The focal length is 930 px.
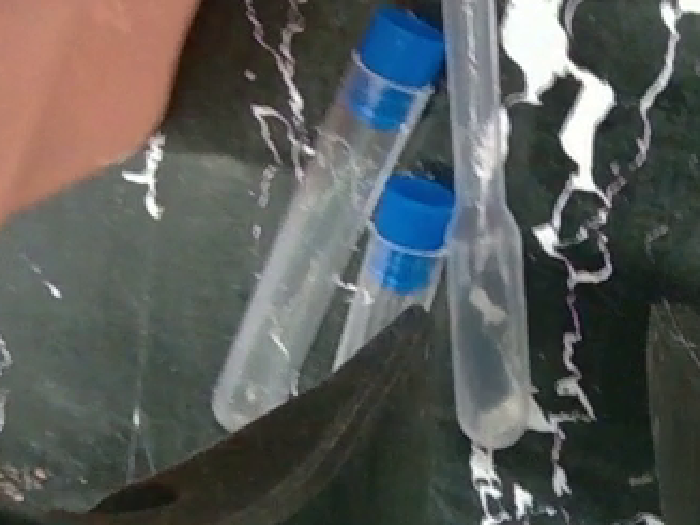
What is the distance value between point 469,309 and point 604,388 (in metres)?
0.027

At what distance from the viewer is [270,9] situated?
164 millimetres

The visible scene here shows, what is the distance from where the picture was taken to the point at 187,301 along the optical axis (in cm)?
19.0

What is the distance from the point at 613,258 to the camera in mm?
148

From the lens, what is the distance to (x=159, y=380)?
0.199 m

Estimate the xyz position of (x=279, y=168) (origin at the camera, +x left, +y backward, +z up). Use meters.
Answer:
(0.012, -0.172, 0.017)

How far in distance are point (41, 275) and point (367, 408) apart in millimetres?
121

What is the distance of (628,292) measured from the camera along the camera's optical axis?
148 millimetres

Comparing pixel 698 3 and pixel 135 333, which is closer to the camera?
pixel 698 3

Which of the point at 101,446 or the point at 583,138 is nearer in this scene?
the point at 583,138

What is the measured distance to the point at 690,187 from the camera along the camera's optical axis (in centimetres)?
13.9

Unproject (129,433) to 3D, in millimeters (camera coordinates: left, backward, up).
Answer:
(43, -207, -35)

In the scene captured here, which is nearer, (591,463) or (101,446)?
(591,463)

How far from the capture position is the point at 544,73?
14.5 centimetres

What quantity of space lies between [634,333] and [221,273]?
79mm

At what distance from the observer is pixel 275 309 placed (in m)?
0.179

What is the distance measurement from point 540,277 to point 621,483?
3.9 cm

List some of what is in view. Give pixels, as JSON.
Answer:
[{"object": "clear pipette", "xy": [461, 5]}]
